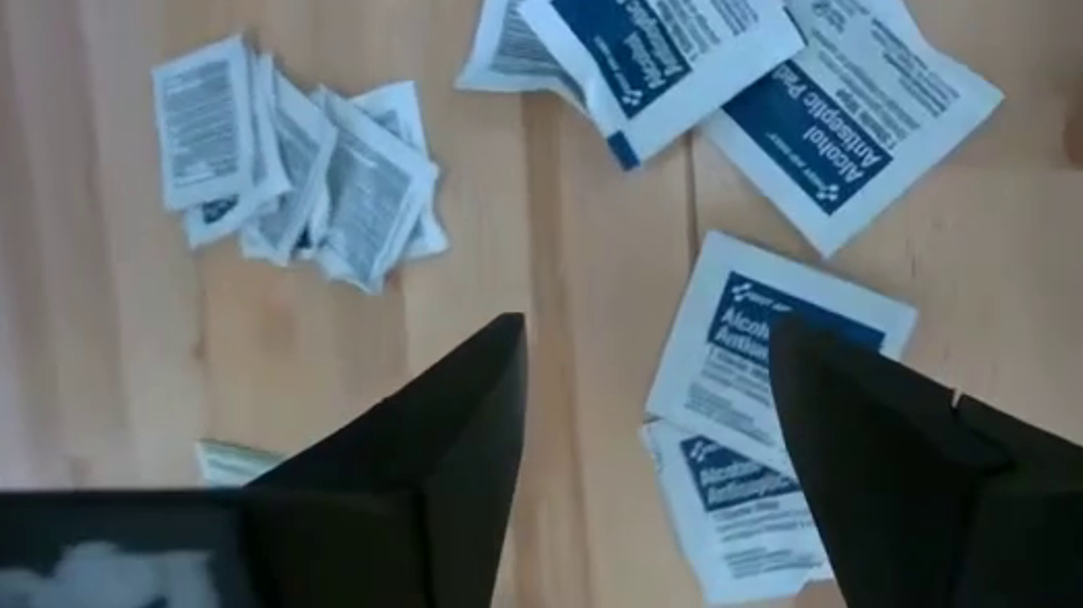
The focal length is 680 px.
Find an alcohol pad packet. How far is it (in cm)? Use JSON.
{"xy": [862, 110], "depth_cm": 14.6}
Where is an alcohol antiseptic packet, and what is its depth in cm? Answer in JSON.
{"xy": [738, 509], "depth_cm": 16.8}
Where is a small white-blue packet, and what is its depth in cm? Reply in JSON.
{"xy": [753, 288], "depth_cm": 16.0}
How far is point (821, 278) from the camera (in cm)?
15.3
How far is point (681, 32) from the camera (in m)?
0.15
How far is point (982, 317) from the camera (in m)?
0.14
